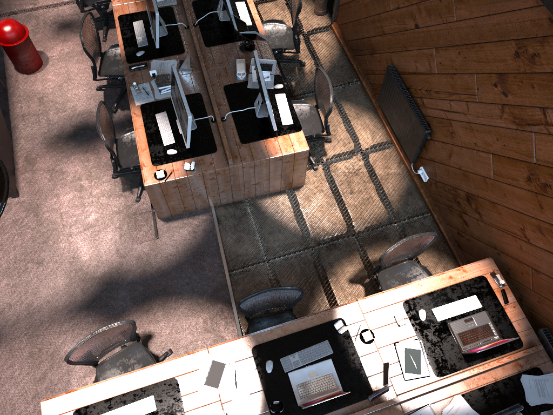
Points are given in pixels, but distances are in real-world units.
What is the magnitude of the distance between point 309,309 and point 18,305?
3.00 m

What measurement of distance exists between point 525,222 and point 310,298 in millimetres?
2171

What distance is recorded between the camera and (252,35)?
214 inches

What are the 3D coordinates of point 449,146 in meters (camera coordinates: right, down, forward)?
(1.77, -0.62, 4.91)

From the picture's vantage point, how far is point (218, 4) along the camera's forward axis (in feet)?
20.0

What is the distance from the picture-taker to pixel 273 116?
4896 mm

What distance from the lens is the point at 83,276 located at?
201 inches

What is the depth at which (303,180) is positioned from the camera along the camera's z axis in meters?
5.57

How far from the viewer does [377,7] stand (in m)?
5.60

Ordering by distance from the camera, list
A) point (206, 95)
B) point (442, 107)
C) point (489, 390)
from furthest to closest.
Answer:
1. point (206, 95)
2. point (442, 107)
3. point (489, 390)

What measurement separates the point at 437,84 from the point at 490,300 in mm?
2161

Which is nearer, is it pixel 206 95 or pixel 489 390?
pixel 489 390

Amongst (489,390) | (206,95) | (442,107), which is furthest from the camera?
(206,95)

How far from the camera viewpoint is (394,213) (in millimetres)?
5545

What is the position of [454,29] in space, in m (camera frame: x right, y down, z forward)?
(1.60, -1.60, 4.30)

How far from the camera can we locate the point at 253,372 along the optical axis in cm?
396

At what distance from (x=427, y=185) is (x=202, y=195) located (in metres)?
2.58

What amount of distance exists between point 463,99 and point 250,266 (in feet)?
8.91

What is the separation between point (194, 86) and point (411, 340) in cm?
353

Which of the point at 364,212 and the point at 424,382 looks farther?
the point at 364,212

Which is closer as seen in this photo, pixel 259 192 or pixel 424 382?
pixel 424 382

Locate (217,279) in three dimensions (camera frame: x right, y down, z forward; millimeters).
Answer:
(-630, 768, 5103)

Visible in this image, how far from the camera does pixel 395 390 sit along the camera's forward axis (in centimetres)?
392
